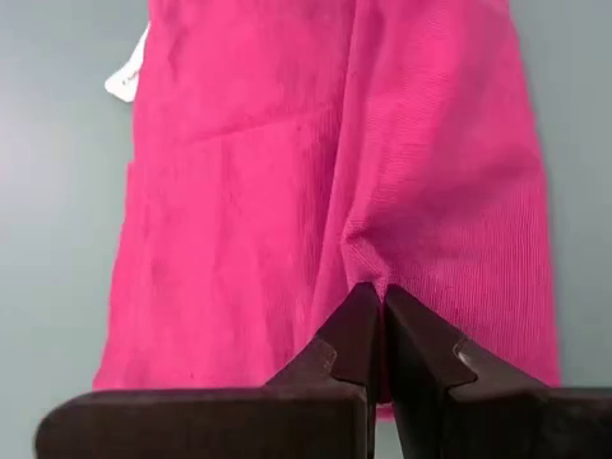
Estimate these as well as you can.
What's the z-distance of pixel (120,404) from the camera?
The camera is 37 millimeters from pixel (120,404).
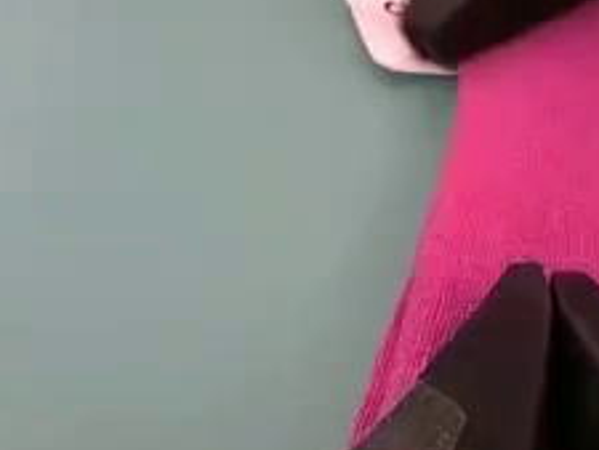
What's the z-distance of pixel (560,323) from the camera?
The camera is 90 millimeters from pixel (560,323).
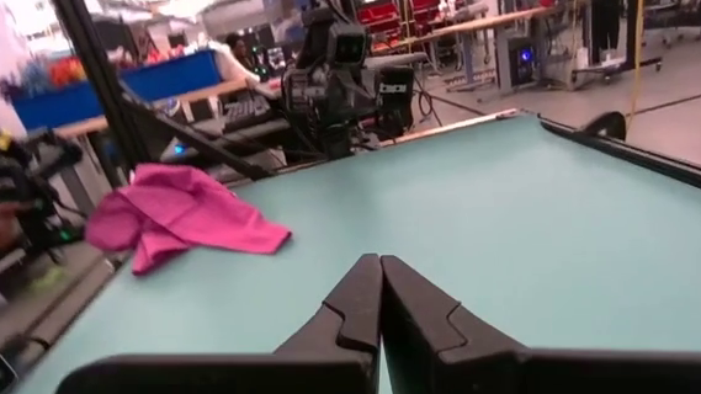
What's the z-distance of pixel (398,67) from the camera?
The camera is 591 millimeters from pixel (398,67).
